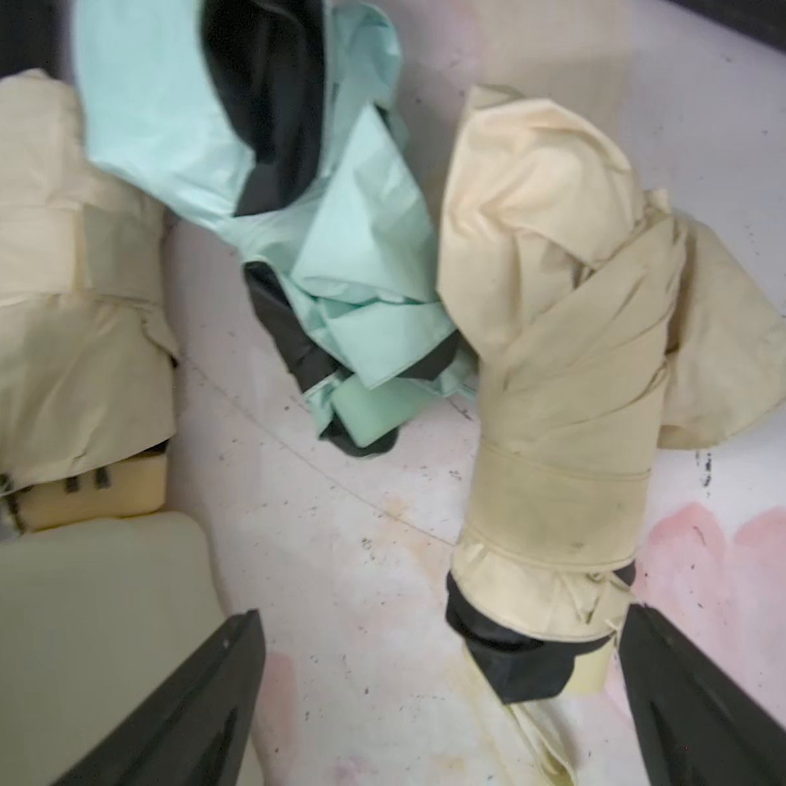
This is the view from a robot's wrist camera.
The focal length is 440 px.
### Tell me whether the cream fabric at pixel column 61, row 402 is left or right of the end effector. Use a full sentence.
From the hand's current position, the cream fabric at pixel column 61, row 402 is to the left.

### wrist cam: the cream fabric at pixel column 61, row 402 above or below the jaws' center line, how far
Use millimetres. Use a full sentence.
For the arm to point straight at the cream fabric at pixel column 61, row 402, its up/down shift in the gripper's own frame is 9 millimeters up.

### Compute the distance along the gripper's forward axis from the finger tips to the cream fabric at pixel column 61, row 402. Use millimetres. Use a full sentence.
Only counting the approach direction, the cream fabric at pixel column 61, row 402 is forward of the fingertip plane by 79 millimeters.

